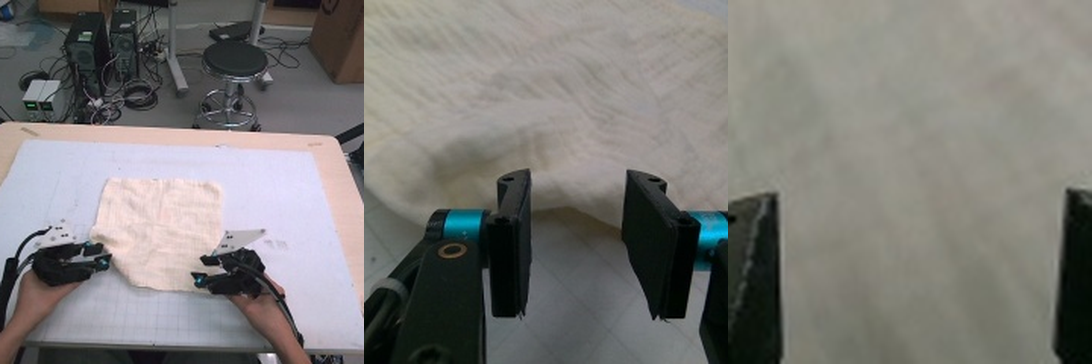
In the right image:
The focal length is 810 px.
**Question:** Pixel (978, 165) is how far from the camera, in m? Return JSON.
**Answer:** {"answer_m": 0.148}

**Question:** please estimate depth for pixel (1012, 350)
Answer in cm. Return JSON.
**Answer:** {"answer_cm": 12.9}

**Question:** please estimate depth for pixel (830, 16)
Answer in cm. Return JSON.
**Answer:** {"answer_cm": 17.0}

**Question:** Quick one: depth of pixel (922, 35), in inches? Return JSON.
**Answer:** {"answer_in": 6.5}

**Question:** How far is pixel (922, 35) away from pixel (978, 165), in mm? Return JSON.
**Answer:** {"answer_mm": 33}

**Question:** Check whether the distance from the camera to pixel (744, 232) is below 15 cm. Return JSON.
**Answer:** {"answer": true}

